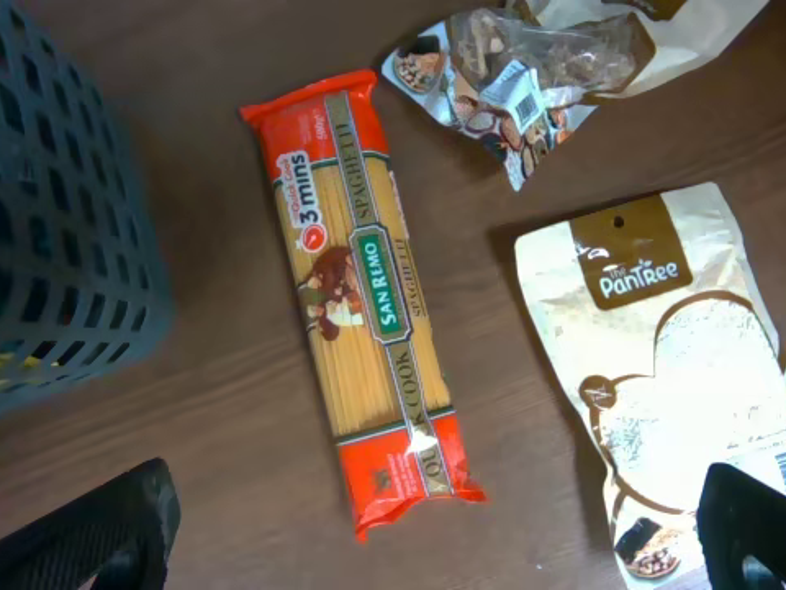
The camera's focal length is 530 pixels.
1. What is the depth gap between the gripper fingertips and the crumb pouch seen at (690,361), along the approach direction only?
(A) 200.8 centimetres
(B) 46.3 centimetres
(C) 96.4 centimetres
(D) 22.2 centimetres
D
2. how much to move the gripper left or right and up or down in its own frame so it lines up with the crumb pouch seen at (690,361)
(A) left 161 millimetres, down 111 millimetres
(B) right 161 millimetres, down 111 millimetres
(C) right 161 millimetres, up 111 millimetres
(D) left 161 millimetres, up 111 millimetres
B
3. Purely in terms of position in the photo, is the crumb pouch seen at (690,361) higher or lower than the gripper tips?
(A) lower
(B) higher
B
